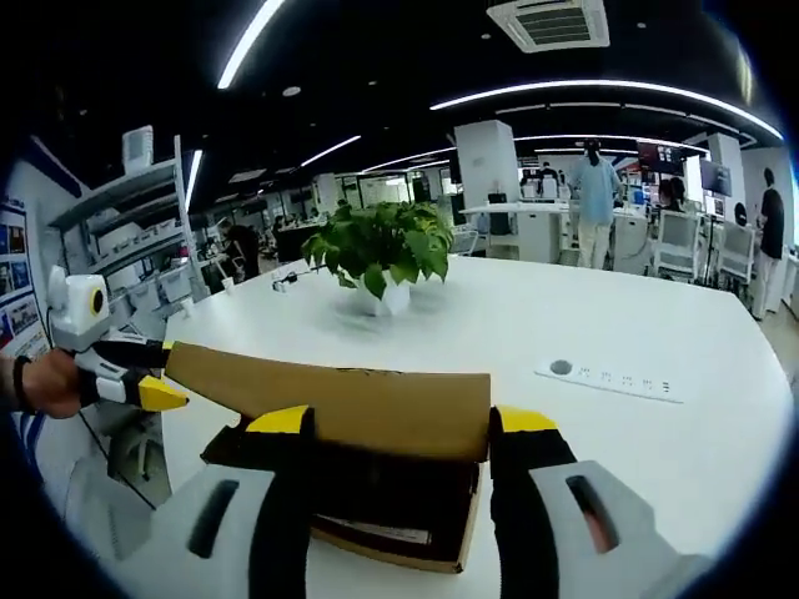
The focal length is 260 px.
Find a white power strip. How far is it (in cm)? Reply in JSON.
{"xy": [594, 377], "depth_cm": 33.0}
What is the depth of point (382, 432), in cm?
10.0
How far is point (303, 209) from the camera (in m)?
5.63
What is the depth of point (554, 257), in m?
2.79
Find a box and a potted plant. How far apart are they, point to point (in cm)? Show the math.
Box: at (403, 436), depth ≈ 9.7 cm
Potted plant: at (378, 246), depth ≈ 57.1 cm
Difference across the image ≈ 17.2 cm
Depth difference = 57.1 − 9.7 = 47.4 cm
Total distance = √(difference across the image² + depth difference²) = √(17.2² + 47.4²) = 50.4 cm
